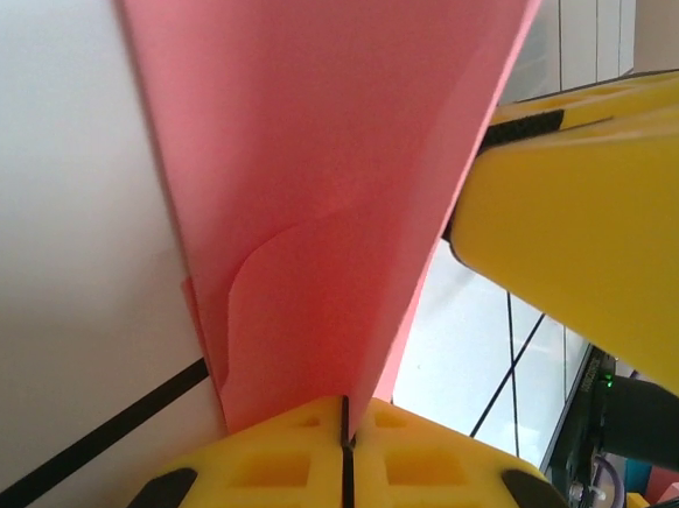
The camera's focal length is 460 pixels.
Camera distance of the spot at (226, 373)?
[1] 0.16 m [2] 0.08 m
2
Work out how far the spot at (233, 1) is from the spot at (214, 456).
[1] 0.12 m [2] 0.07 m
2
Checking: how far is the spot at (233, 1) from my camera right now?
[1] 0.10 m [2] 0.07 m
2
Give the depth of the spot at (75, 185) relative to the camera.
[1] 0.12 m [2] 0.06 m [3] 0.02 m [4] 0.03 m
2
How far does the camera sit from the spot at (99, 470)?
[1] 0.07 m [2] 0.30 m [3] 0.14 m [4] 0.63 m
1
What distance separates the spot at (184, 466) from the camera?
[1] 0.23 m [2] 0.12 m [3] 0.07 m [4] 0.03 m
3
